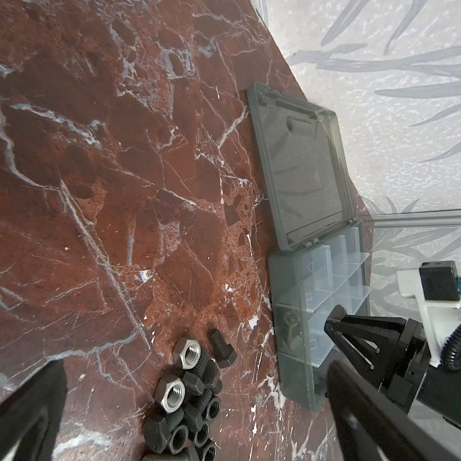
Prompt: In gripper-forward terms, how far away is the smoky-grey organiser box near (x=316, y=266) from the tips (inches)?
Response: approx. 8.8in

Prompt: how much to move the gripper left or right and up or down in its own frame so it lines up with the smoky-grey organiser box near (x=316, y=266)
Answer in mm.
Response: right by 159mm and down by 107mm

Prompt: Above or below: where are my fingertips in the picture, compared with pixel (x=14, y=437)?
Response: above

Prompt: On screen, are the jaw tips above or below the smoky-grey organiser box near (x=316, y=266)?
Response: below

